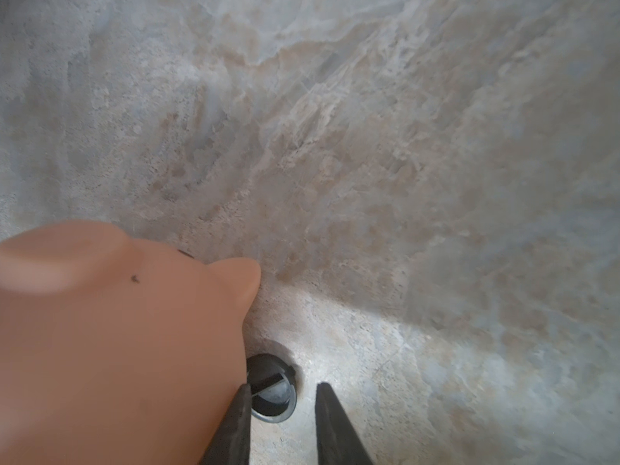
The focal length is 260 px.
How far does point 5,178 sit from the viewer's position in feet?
0.569

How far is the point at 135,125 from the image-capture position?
5.69 inches

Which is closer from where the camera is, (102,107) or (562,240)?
(562,240)

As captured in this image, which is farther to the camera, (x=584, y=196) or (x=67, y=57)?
(x=67, y=57)

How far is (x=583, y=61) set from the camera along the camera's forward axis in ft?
0.337

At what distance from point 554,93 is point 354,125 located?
0.069m

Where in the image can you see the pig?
(85,342)

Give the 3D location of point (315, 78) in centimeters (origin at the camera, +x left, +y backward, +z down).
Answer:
(-0.1, -12.1, -6.4)

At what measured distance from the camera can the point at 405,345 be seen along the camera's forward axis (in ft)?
0.406

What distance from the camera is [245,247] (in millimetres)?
137

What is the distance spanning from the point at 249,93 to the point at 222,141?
0.083 feet

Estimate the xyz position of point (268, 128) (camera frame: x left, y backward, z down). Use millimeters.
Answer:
(21, -128, -47)

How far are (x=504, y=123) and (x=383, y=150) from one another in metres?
0.043

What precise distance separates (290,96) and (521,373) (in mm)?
149

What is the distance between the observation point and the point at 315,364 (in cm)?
13.5

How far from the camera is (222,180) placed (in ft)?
0.447

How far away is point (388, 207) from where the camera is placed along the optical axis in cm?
12.0
